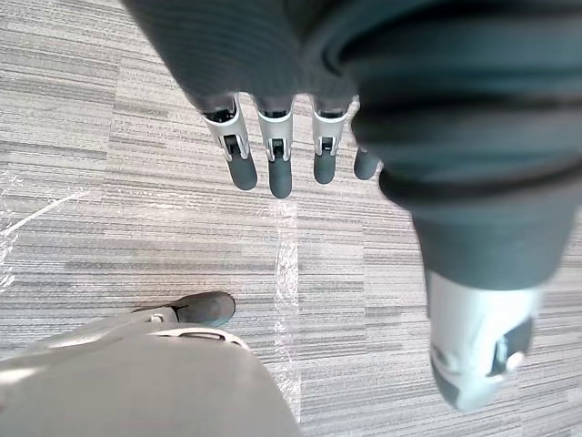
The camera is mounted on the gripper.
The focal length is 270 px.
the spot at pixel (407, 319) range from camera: 26 inches.
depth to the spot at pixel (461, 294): 3 inches.
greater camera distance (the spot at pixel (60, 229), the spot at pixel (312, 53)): The spot at pixel (60, 229).
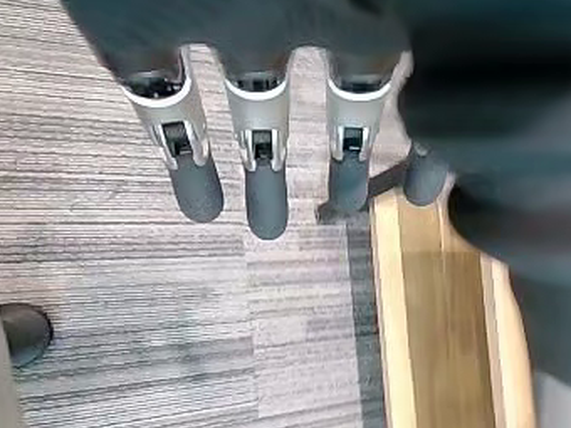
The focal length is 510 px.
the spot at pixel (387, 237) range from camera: 22 inches.
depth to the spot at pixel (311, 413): 23 inches.
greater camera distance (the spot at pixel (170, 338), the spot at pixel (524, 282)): The spot at pixel (170, 338).
